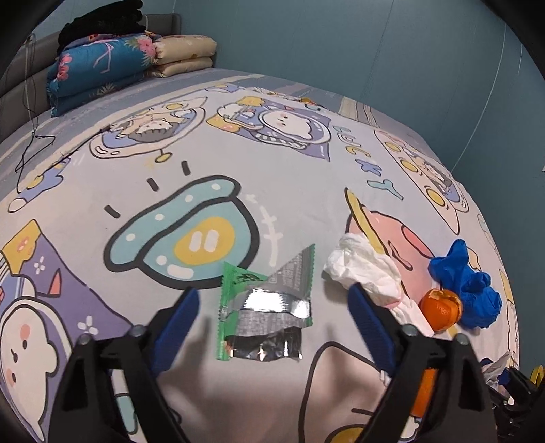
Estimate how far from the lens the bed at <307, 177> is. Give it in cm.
27.8cm or so.
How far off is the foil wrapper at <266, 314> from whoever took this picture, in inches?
4.4in from the camera.
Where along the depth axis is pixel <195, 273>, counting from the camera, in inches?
Roughly 6.4in.
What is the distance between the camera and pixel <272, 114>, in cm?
It's roughly 43.0cm from the lens.
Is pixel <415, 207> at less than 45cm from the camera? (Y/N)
Y
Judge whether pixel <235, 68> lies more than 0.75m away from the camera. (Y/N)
Y
